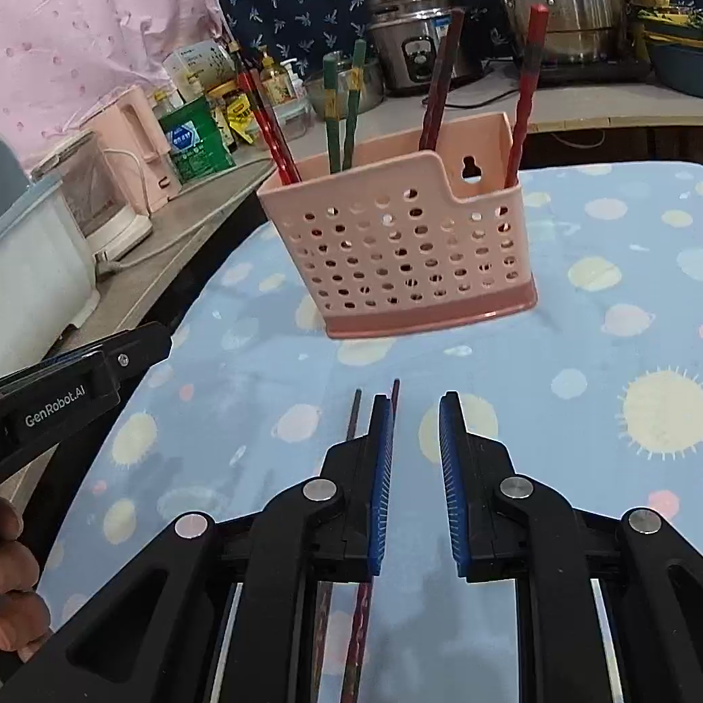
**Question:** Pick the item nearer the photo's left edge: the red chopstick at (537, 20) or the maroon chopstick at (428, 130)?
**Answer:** The maroon chopstick

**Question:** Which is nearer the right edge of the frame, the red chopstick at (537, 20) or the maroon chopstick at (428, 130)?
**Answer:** The red chopstick

